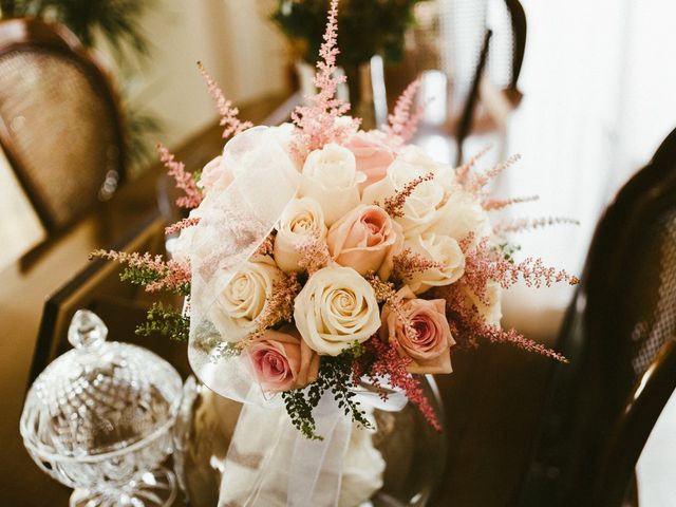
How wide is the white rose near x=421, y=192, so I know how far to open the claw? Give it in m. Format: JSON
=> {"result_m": 0.057}
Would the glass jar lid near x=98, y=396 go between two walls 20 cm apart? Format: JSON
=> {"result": true}
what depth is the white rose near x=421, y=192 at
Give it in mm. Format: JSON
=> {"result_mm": 692}
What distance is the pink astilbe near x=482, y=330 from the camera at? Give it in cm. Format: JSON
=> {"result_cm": 70.3}
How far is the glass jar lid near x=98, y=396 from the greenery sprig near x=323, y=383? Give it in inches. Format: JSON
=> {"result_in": 7.5}
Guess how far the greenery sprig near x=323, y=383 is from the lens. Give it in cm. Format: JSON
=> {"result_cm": 69.8}
